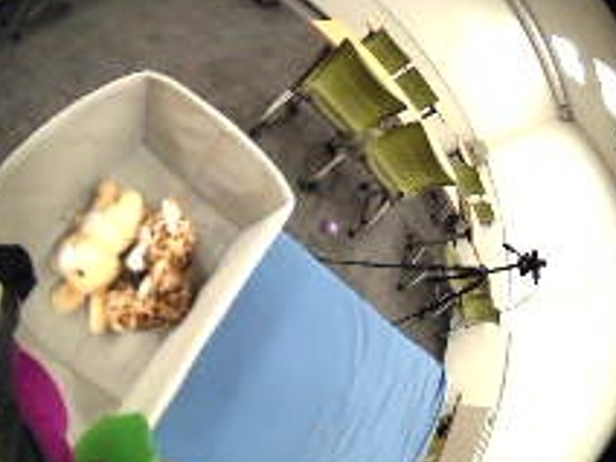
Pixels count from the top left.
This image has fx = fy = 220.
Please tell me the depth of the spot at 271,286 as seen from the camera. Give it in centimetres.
around 32.6 centimetres
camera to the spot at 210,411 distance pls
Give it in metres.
around 0.219 metres
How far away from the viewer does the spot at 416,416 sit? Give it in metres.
around 0.409 metres
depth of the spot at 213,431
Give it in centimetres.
around 21.0 centimetres
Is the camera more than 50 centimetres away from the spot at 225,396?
no
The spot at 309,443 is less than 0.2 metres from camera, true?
no
